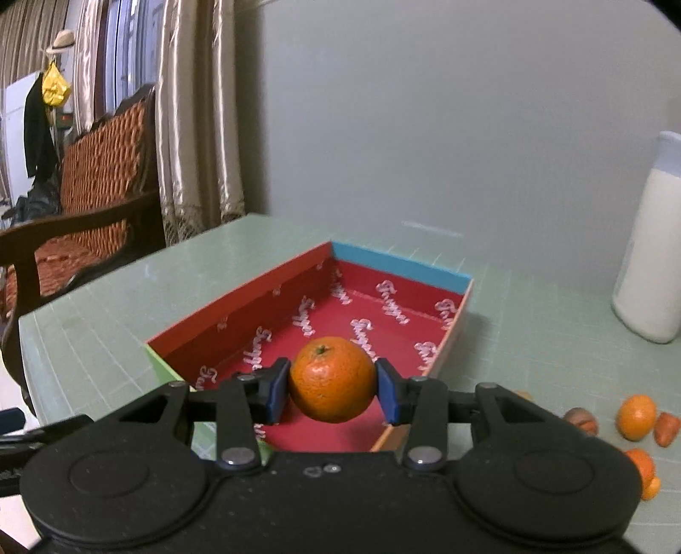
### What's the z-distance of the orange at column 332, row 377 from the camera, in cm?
Maybe 11.5 centimetres.

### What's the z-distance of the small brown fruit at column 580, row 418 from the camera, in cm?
Maybe 16.0 centimetres.

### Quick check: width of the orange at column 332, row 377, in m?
roughly 0.035 metres

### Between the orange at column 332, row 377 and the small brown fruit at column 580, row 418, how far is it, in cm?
Estimated: 19.1 centimetres.

